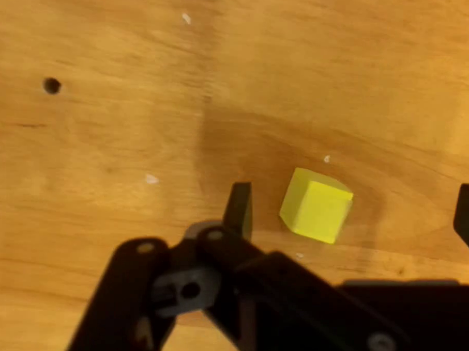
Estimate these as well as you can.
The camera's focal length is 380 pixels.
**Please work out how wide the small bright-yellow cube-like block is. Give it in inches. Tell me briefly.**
Around 1.6in, I'd say.

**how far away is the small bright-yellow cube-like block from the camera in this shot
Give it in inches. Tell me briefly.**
Estimated at 8.7in.

